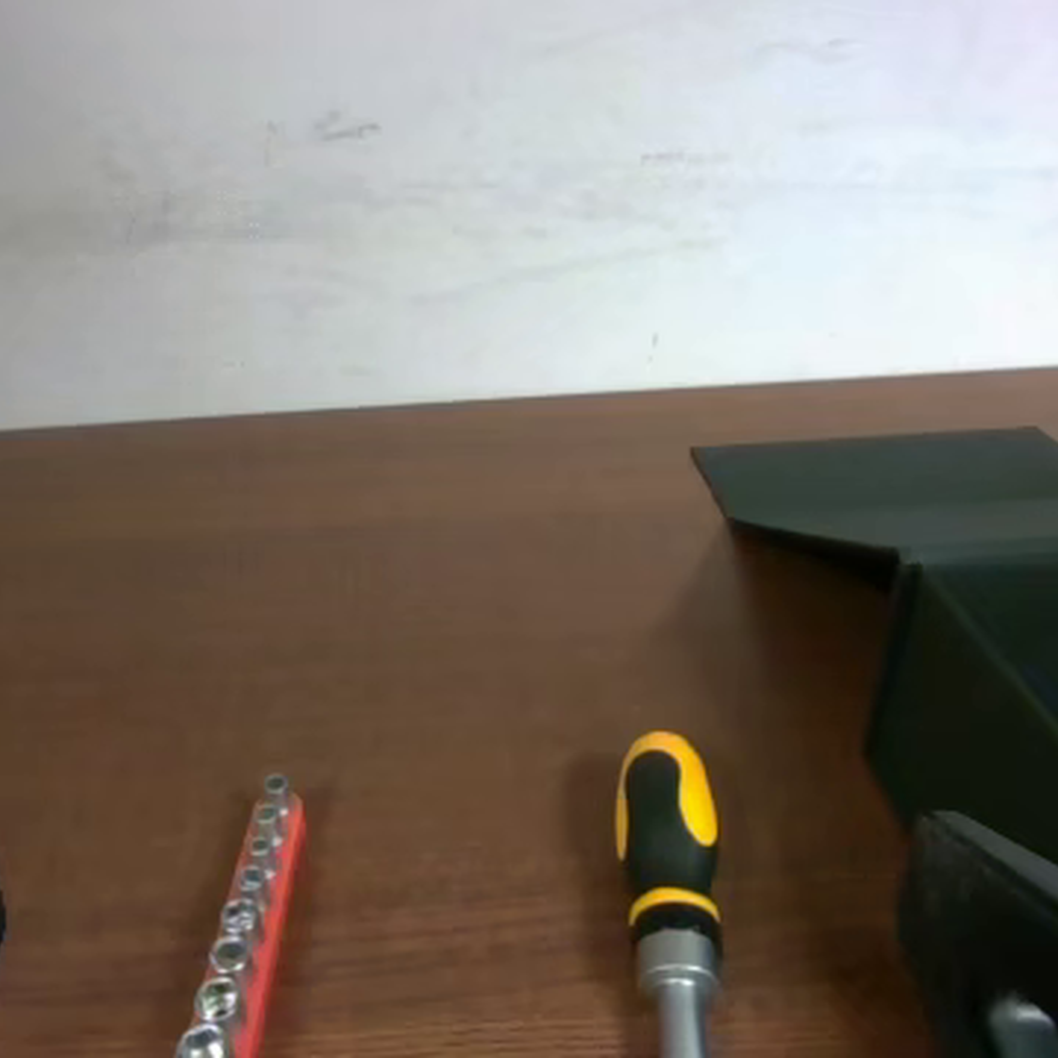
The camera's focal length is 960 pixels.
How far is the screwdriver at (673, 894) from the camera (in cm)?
26.7
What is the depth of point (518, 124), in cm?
53.9
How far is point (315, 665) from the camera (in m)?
0.395
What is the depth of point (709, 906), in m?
0.262
